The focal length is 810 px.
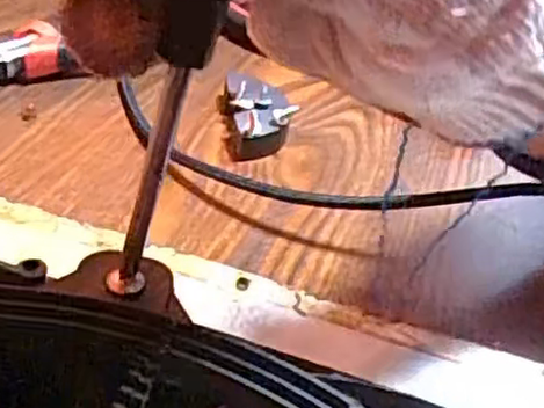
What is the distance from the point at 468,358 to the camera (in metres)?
0.29

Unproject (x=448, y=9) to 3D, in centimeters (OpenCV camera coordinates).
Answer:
(3.2, -3.6, 15.1)

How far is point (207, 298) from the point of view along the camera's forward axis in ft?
0.97

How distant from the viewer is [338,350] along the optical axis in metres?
0.29

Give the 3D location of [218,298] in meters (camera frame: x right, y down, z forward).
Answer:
(-0.020, 0.035, 0.297)

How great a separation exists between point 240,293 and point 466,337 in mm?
83

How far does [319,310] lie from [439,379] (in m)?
0.05

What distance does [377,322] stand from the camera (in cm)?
29.8

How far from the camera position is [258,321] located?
293mm

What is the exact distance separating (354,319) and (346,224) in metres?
0.06

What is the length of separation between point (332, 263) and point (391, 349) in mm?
48

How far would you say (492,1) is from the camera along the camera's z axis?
15.5cm

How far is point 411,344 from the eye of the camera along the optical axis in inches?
11.56

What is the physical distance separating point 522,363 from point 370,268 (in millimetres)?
65

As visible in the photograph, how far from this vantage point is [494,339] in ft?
1.00

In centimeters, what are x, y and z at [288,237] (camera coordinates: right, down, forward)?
(0.6, 1.3, 33.3)

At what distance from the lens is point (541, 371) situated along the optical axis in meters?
0.29
